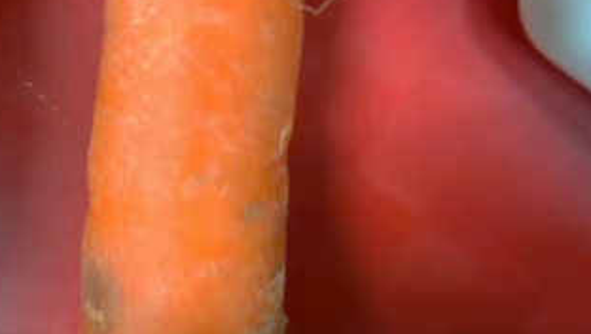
Comparing how far the point at (108, 148) and the point at (451, 257) are from the camera, the farther is the point at (451, 257).
Comparing how far the point at (254, 247) and the point at (381, 300) are from the camera, the farther is the point at (381, 300).
The estimated distance from the point at (374, 124) to the point at (72, 80) is 0.040 metres.
The vector from the point at (451, 257) to the point at (2, 323) has a length of 0.067 metres.
In camera coordinates, the point at (374, 124) has a depth of 0.086 metres.
Taking depth into account, the point at (254, 247) and the point at (108, 148) are 0.021 metres apart.
